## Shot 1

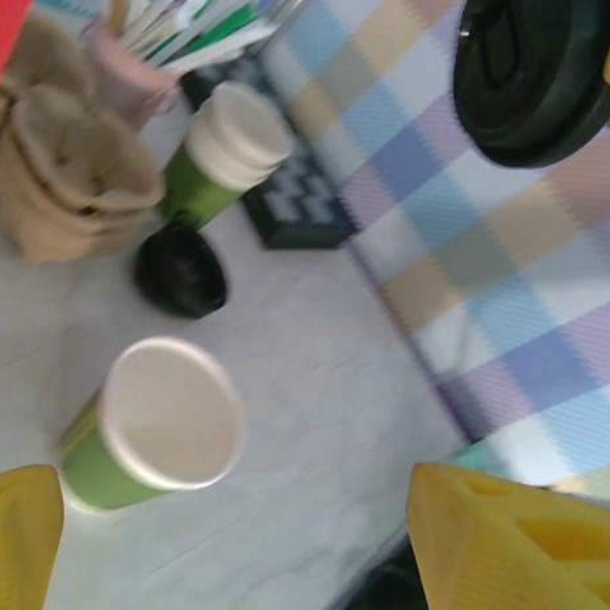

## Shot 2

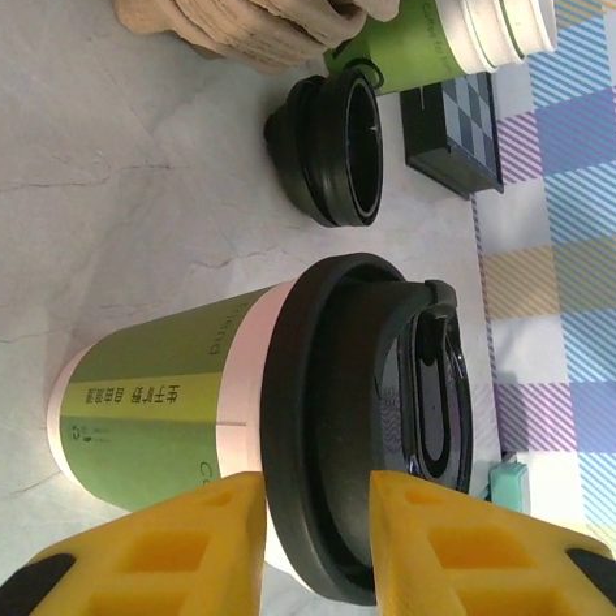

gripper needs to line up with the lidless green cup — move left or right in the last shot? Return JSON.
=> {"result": "right"}
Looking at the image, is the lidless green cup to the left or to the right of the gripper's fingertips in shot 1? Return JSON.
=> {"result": "left"}
